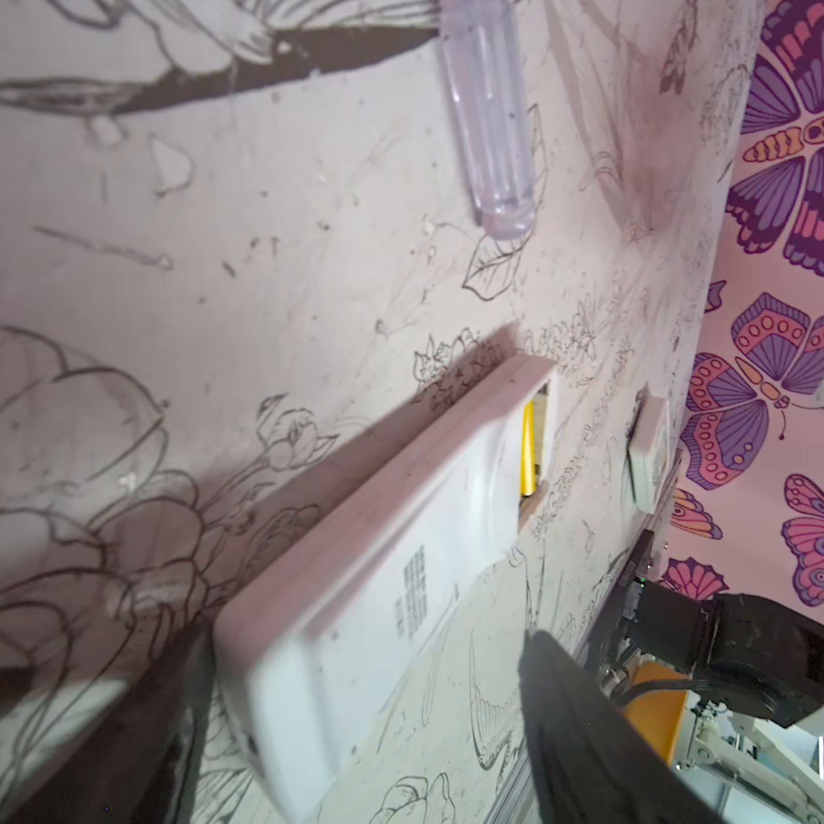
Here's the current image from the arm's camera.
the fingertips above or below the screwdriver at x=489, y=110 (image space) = below
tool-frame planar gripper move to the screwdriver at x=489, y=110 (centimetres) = right: 3.7, then up: 9.0
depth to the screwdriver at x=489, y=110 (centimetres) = 13.6
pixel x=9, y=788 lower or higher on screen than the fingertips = lower
